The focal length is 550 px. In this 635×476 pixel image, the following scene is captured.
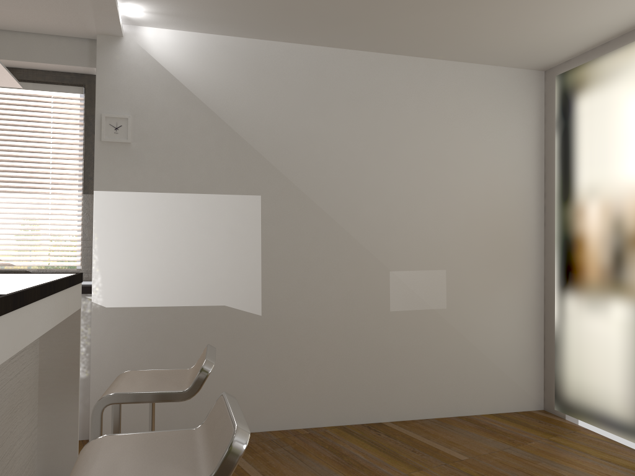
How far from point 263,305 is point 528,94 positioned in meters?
2.71

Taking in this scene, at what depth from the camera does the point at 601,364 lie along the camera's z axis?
3827mm

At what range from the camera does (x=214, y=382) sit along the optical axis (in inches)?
148

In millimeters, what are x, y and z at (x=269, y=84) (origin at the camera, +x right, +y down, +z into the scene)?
(-340, -1085, 3888)

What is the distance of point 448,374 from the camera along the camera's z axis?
4221 millimetres

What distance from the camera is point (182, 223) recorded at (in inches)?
146

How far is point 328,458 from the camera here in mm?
3364

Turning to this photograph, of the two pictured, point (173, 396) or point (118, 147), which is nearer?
point (173, 396)

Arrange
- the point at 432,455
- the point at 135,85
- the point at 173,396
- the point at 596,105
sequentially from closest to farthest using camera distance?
the point at 173,396, the point at 432,455, the point at 135,85, the point at 596,105

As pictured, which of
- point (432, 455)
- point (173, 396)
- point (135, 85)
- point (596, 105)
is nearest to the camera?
point (173, 396)

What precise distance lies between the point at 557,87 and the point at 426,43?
1196 mm

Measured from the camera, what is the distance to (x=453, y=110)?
4.27 meters

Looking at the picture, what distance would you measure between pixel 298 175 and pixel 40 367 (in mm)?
2024

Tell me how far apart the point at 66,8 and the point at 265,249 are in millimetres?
1908

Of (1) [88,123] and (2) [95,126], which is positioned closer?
(2) [95,126]

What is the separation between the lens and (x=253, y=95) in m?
3.86

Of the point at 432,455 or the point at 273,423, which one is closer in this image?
the point at 432,455

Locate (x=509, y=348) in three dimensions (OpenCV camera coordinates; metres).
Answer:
(1.52, 0.87, 4.36)

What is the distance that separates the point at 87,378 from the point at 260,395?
115 cm

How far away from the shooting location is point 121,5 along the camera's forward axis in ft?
11.0

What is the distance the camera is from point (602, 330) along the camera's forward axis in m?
3.83

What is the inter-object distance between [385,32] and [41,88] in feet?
7.80

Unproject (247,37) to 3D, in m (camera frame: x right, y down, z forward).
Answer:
(-0.49, -1.40, 3.84)
